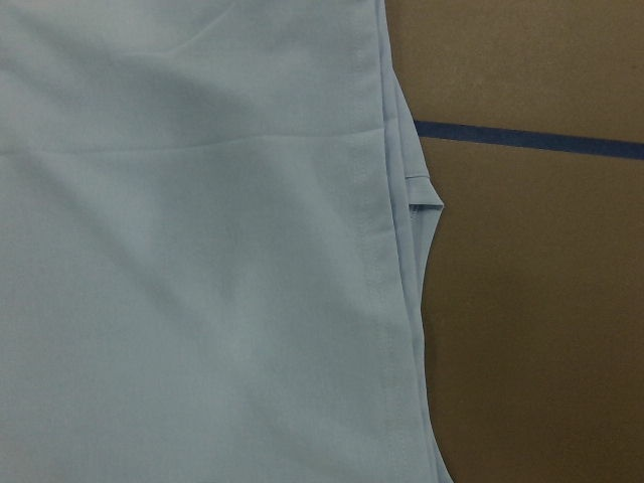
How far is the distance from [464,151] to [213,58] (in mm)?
167

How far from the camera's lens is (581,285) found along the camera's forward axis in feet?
0.863

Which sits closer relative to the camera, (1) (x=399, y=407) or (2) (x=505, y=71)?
(1) (x=399, y=407)

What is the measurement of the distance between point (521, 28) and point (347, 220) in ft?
0.523

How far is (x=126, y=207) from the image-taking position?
28.7 cm

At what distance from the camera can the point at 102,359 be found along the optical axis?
0.278m

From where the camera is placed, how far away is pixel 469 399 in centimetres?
26.2

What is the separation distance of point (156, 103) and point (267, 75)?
0.238 ft

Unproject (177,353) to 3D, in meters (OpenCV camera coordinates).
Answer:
(-0.086, 0.067, 0.273)

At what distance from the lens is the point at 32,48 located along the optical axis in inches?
12.06

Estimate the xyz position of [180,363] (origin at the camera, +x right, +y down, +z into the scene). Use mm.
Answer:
(-84, 73, 273)

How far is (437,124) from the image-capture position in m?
0.281

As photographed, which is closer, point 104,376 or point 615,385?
point 615,385

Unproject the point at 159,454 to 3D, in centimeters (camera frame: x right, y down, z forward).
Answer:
(-9.4, 12.3, 26.7)

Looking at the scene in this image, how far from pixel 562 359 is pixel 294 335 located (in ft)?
0.496

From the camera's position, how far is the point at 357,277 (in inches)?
10.59

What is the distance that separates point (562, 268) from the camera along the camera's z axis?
265mm

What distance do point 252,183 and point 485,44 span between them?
16.6cm

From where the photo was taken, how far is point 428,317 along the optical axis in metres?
0.270

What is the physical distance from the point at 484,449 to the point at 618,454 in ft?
0.233
